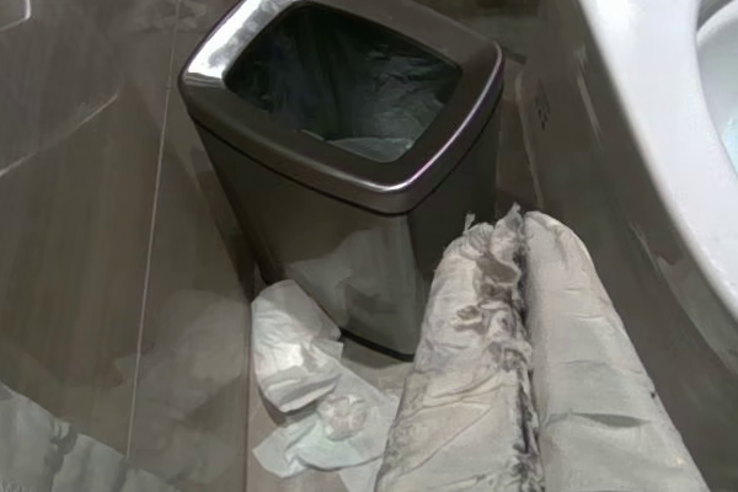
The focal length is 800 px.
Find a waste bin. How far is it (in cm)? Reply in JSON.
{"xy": [342, 84], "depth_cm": 74.4}
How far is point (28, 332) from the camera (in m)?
0.400
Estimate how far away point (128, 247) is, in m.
0.549
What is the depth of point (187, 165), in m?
0.718
